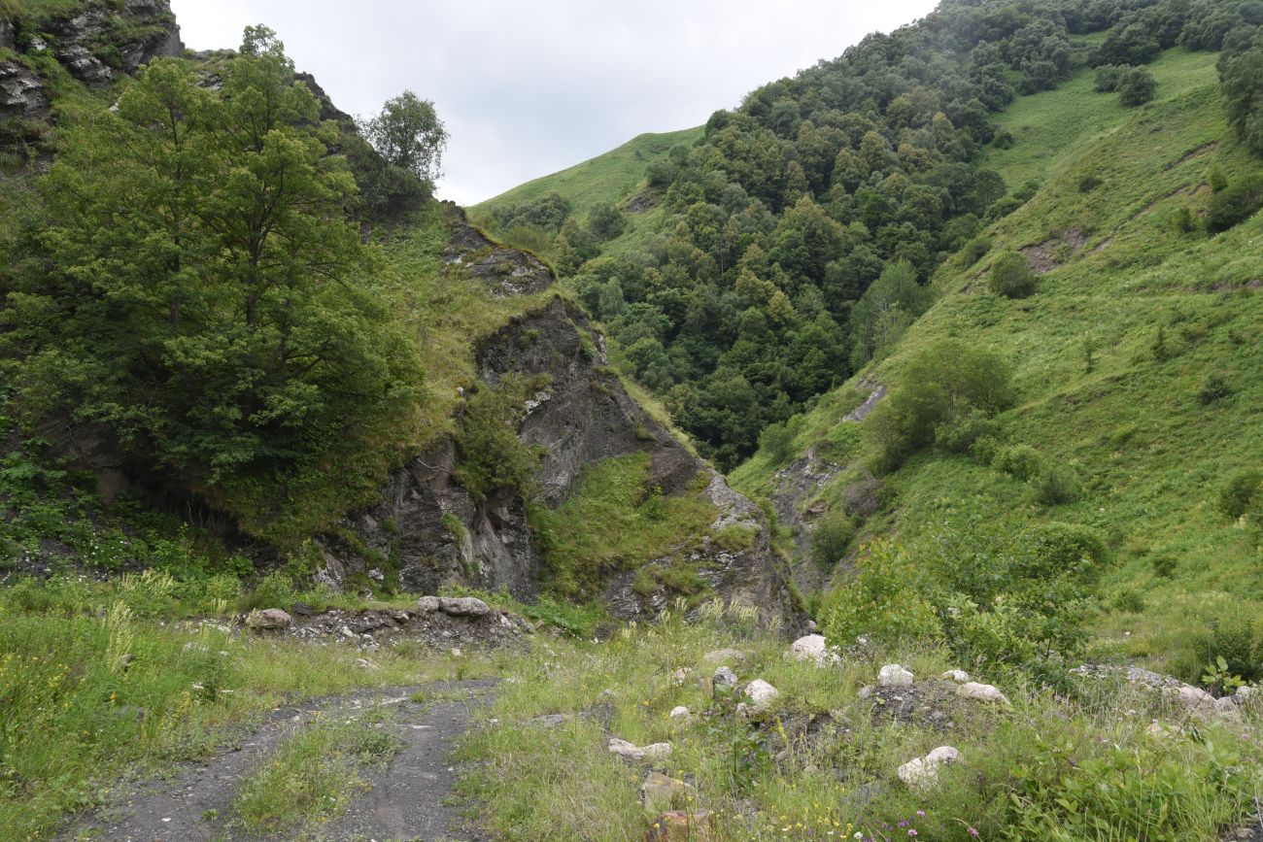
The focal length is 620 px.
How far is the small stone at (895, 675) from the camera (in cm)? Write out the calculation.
Opposite edges: (877, 675), (913, 675)
Real span ≈ 36.1 cm
Span in the image = 913 - 877 = 36 px
Distance = focal length * real span / span in the image = 620 * 36.1 / 36 = 621.7 cm
